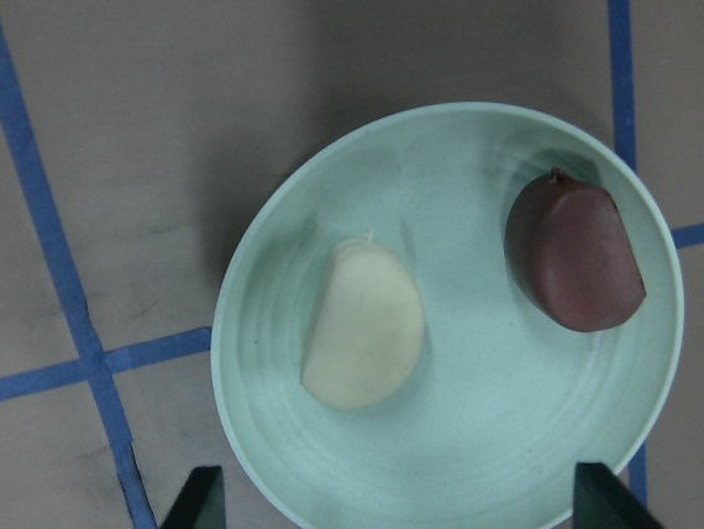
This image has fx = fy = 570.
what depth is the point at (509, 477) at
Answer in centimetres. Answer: about 27.0 centimetres
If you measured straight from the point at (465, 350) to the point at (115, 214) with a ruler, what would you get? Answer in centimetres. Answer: about 15.9 centimetres
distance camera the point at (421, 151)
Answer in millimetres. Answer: about 227 millimetres
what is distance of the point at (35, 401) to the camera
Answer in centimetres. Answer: about 23.7 centimetres
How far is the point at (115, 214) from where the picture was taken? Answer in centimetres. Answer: about 22.4 centimetres
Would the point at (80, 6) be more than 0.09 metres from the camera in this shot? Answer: yes
